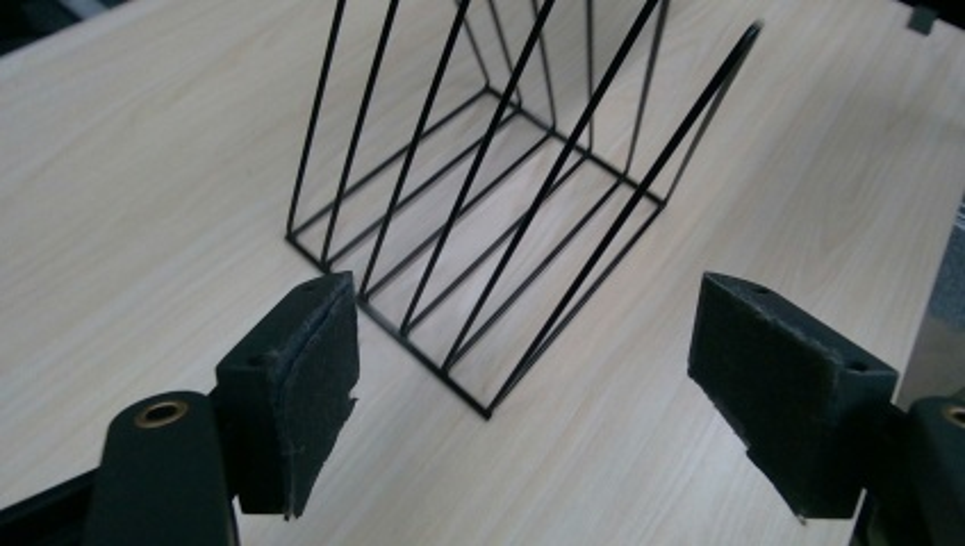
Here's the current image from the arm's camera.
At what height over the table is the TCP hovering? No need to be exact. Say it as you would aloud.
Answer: Sixteen centimetres.
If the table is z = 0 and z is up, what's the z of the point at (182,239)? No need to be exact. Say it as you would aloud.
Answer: Zero centimetres.
